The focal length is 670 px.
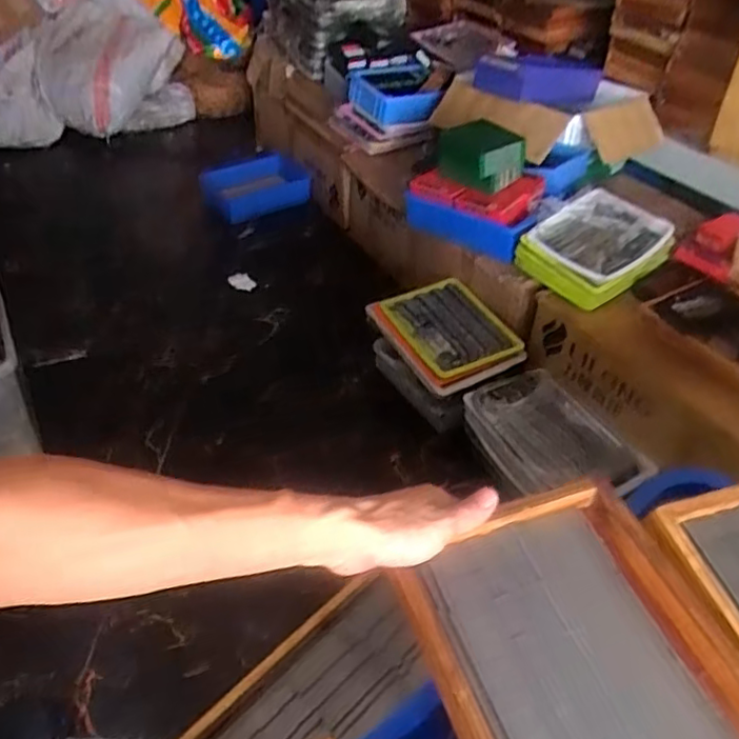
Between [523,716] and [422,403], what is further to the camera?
[422,403]

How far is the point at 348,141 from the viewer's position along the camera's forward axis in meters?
1.842

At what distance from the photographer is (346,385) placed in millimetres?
1475

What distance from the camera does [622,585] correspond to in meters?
0.500

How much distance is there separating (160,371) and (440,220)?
2.264 feet

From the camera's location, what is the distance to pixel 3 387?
1039 millimetres

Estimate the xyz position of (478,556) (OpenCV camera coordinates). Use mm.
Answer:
(84, 144, 516)

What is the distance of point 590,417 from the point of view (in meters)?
1.256

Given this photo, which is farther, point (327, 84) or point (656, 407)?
point (327, 84)

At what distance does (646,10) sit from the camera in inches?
61.11

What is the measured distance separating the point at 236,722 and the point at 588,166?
4.434ft

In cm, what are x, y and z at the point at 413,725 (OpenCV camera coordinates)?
(3.6, 29.2, 54.7)

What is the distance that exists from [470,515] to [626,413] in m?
0.810

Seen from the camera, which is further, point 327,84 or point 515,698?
point 327,84

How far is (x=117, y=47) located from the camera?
2476mm

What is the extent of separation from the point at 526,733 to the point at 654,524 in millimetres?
196

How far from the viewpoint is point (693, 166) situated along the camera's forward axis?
61.54 inches

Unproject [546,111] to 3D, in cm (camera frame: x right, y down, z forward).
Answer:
(40.3, -58.7, 151.7)

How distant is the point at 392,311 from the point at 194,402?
472 mm

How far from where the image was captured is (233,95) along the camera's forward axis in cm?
259.2

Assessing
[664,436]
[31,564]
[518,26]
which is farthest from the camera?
[518,26]

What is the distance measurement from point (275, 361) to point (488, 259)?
0.513m

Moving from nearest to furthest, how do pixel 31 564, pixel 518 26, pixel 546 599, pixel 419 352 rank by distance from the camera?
pixel 31 564 < pixel 546 599 < pixel 419 352 < pixel 518 26
